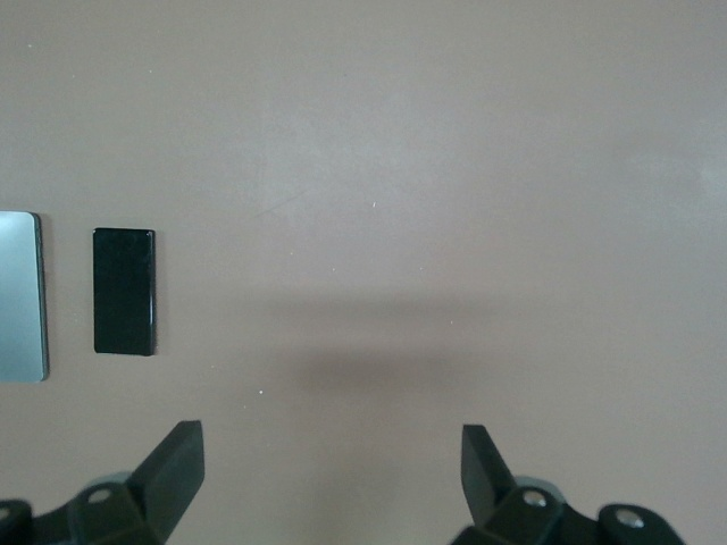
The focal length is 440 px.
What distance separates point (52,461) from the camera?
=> 566 mm
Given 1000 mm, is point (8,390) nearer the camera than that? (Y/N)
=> Y
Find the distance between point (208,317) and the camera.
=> 550 mm
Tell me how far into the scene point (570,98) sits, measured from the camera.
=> 530 mm
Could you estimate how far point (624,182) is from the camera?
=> 542 mm
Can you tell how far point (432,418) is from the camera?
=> 571 mm
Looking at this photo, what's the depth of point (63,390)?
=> 557 mm
